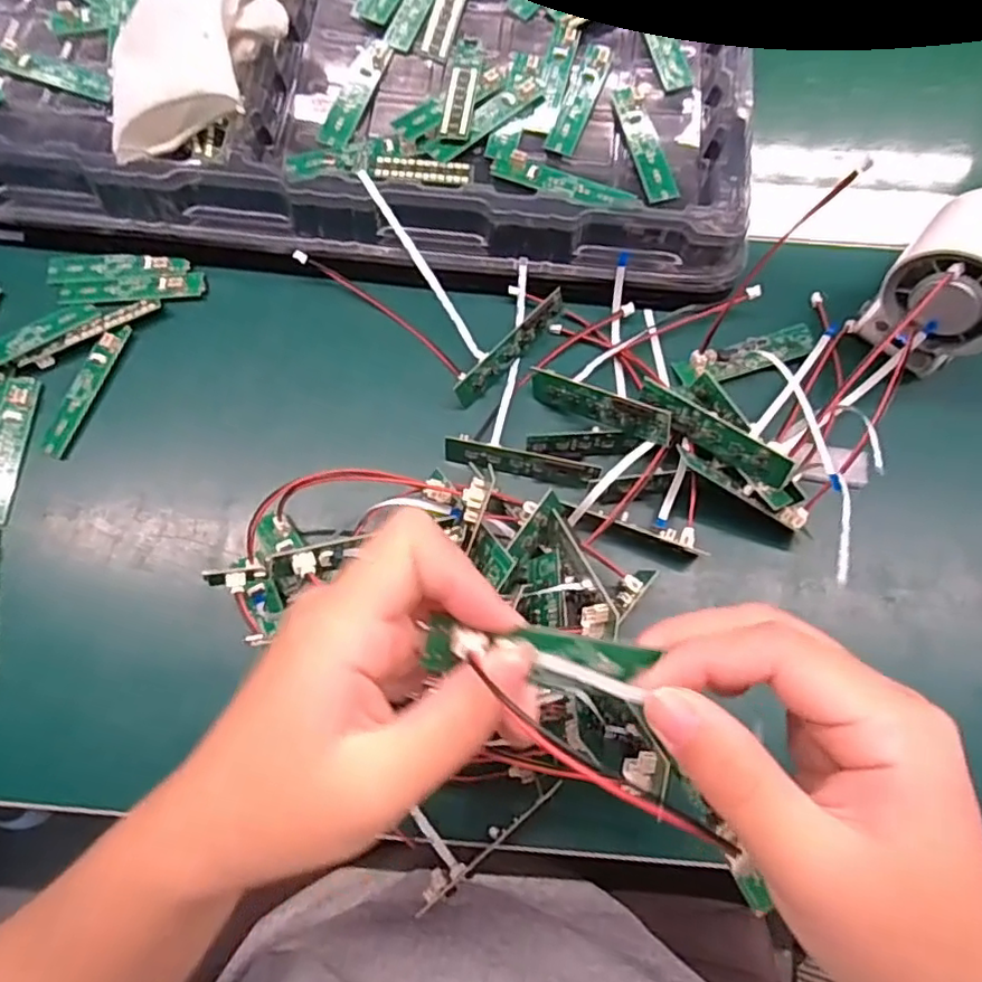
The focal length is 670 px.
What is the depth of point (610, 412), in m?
0.354
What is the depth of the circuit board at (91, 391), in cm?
38.1
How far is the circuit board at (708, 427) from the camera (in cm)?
33.7
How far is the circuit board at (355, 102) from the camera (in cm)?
41.1
